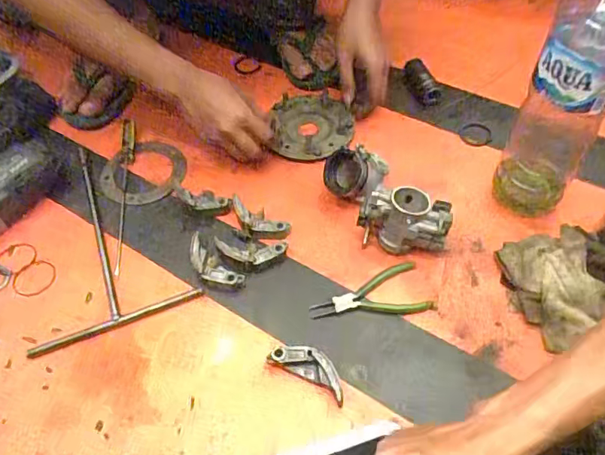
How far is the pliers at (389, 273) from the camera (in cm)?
56.6
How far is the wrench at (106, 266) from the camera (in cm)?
64.8
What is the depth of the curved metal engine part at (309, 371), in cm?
51.5
